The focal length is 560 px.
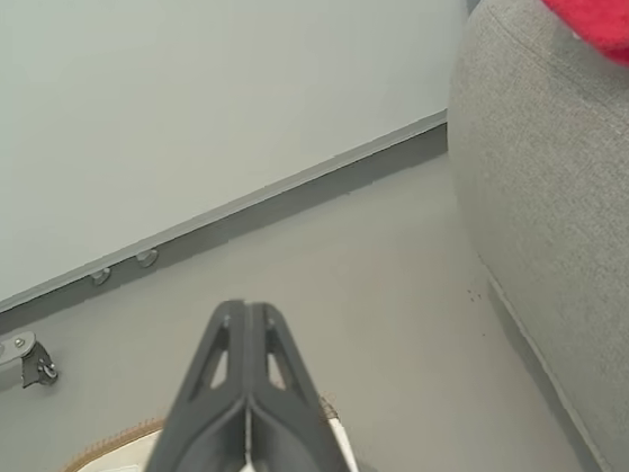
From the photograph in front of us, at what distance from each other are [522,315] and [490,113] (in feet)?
0.500

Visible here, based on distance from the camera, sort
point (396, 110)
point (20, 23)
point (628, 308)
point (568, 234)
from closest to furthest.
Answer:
point (628, 308) < point (568, 234) < point (20, 23) < point (396, 110)

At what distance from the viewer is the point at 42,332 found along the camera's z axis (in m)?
0.870

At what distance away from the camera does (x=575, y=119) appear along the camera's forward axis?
12.06 inches

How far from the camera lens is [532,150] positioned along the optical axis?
0.335m

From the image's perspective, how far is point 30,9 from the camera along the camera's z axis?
58.8 centimetres

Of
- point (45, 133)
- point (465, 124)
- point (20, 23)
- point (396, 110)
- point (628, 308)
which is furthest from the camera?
point (396, 110)

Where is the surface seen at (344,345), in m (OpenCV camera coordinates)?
(0.034, 0.126, 0.643)

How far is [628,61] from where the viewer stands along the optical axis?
0.269 meters

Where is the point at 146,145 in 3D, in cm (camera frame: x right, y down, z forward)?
(-22.1, -12.0, 71.8)

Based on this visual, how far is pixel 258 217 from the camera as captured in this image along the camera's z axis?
0.871 m

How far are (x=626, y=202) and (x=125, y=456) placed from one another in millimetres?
429

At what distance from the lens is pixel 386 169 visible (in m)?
0.842

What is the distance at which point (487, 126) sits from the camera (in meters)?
0.385

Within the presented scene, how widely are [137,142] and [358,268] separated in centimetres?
33.2

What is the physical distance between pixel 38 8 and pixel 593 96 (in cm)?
56.1

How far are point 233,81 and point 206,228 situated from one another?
291mm

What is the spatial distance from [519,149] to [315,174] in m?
0.461

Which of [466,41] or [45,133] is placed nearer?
[466,41]

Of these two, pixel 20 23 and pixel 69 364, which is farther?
pixel 69 364

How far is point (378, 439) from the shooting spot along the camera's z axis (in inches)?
21.64

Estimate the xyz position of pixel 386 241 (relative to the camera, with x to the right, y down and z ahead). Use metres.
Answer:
(0.090, 0.008, 0.738)
